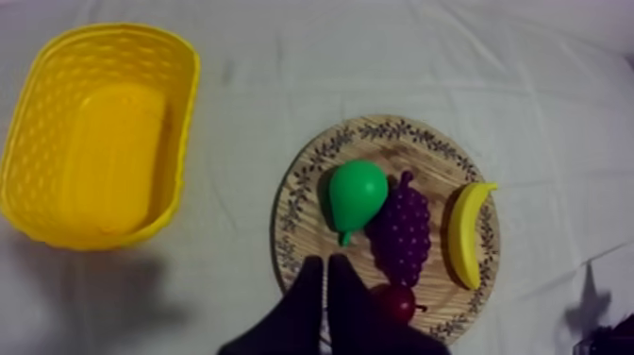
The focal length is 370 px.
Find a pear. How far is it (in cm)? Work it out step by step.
Position in the image: (357, 194)
Edge pixels: (331, 217), (379, 167)
Span in the image = √((379 - 331)² + (217 - 167)²) = 69 px
True span ≈ 7.9 cm
Depth = focal length × true span / span in the image = 370 × 7.9 / 69 = 42.4 cm
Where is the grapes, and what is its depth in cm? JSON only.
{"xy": [403, 231], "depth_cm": 41.0}
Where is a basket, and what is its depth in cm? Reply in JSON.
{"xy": [93, 132], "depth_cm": 38.8}
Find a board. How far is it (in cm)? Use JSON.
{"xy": [291, 208], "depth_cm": 42.4}
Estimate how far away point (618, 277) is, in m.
0.57
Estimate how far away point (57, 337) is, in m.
0.32
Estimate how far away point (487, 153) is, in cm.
53.9
